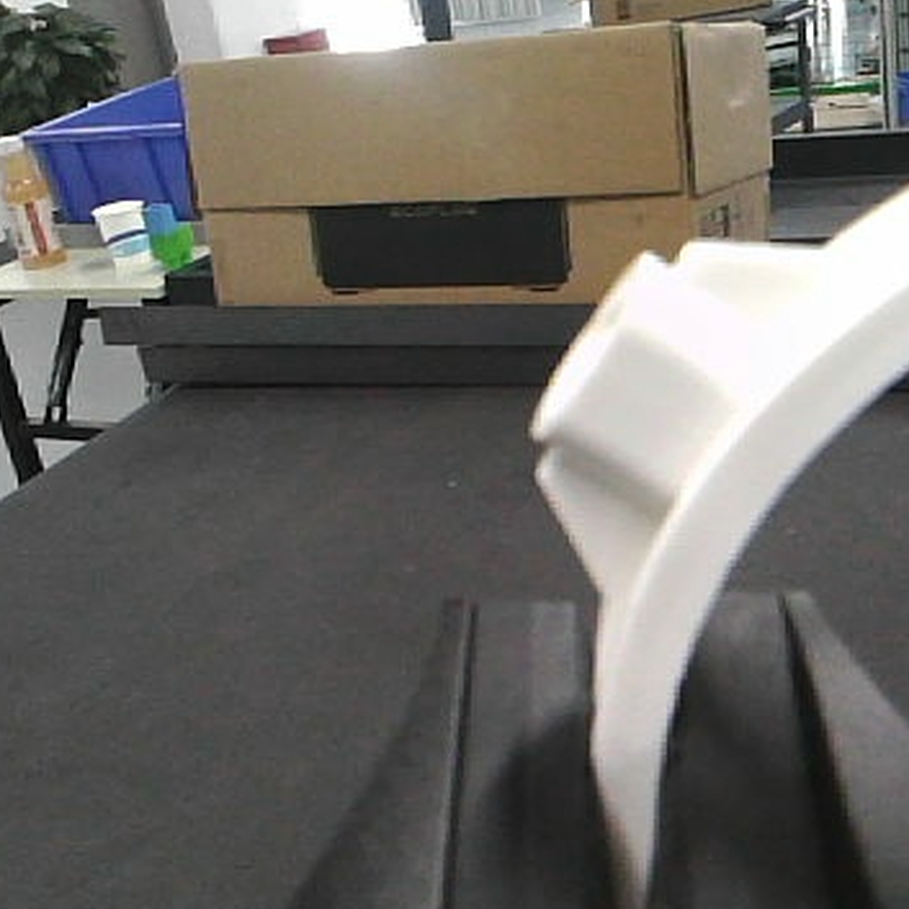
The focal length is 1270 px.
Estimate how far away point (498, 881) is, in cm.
7.8
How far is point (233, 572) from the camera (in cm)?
85.1
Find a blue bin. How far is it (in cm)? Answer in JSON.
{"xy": [119, 148], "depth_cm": 180.5}
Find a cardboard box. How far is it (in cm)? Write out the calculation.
Location: (485, 168)
Endpoints: (199, 198), (771, 149)
Size in pixels = √((771 - 199)² + (198 - 149)²) = 574 px
Physical size ≈ 50.9 cm
Distance = focal length · physical size / size in pixels = 1270 · 50.9 / 574 = 112.6 cm
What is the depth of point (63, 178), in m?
1.868
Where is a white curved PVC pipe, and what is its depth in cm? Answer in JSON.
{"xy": [719, 366], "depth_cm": 8.7}
